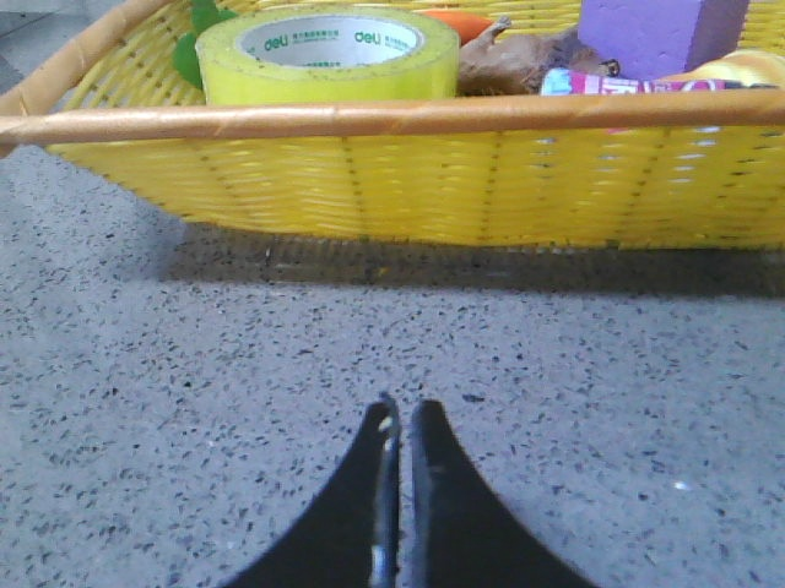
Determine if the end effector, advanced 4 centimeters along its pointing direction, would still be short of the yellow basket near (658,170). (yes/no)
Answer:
Yes.
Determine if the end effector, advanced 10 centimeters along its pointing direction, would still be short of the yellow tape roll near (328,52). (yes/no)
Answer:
Yes.
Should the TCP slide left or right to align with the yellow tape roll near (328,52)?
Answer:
left
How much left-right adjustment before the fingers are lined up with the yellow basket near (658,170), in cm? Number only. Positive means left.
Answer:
-7.7
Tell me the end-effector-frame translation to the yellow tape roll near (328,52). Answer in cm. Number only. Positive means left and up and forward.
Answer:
[3.2, 7.2, 22.6]
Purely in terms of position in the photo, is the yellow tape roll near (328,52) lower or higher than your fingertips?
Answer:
Higher.
